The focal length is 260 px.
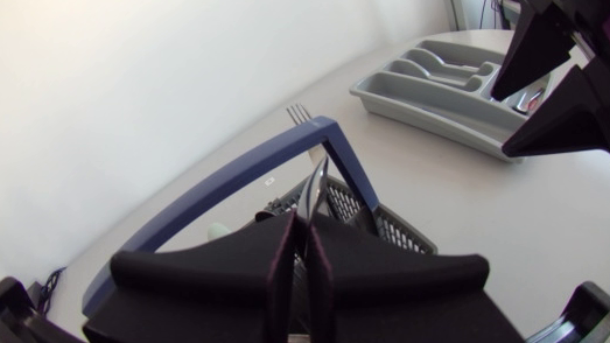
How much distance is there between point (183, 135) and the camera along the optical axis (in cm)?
63.9

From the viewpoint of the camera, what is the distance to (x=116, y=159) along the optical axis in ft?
1.852

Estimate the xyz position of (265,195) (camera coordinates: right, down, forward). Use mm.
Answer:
(-70, 43, 464)

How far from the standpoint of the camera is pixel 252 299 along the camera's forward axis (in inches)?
1.61

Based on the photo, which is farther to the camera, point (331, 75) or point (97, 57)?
point (331, 75)

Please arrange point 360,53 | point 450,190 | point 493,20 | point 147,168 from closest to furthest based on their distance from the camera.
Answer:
1. point 450,190
2. point 147,168
3. point 360,53
4. point 493,20

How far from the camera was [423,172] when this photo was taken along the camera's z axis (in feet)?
1.171

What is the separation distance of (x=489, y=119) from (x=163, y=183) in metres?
0.763

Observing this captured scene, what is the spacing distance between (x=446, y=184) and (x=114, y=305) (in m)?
0.366

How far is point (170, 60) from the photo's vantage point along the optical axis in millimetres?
544

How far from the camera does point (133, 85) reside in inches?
20.54

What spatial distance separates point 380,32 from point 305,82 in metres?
0.354

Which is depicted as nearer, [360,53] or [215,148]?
[215,148]

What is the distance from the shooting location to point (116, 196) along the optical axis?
23.53 inches

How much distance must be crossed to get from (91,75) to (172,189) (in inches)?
14.35

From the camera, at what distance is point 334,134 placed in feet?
0.496

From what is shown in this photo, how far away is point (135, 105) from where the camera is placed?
1.784 feet

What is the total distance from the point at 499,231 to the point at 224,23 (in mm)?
700

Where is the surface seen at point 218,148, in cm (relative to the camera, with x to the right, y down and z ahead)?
(-23.2, -5.9, 68.4)

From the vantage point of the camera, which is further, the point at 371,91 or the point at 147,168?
the point at 147,168

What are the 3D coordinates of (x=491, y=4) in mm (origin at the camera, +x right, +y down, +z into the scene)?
(940, -793, 865)

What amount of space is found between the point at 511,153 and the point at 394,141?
307 mm

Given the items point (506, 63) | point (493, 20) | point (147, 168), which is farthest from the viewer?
point (493, 20)
